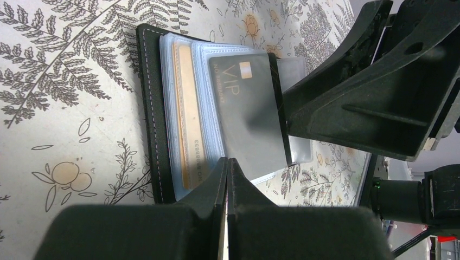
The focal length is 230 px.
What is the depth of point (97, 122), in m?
0.112
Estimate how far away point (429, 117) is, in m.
0.133
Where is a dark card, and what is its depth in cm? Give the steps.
Location: (240, 71)
Edge pixels: (237, 55), (260, 177)
Size in pixels = √((260 − 237)² + (177 − 55)²) = 124 px
Real size ≈ 8.3 cm
Distance from the camera = focal length × real size ÷ size in pixels = 230 × 8.3 ÷ 124 = 15.4 cm
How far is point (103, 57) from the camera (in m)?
0.117
